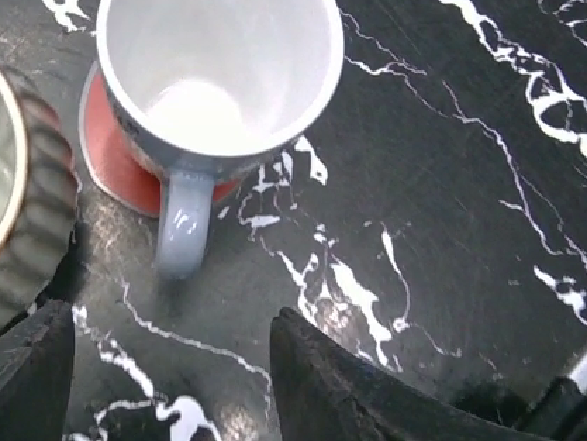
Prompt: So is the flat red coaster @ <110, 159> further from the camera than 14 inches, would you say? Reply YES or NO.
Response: NO

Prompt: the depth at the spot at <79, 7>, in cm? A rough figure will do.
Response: 25 centimetres

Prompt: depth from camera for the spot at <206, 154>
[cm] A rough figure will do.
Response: 16 centimetres

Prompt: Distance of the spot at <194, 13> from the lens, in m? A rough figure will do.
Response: 0.20 metres

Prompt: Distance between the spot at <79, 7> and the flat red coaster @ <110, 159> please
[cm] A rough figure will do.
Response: 7 centimetres

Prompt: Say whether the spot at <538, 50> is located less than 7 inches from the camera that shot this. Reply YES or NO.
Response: NO

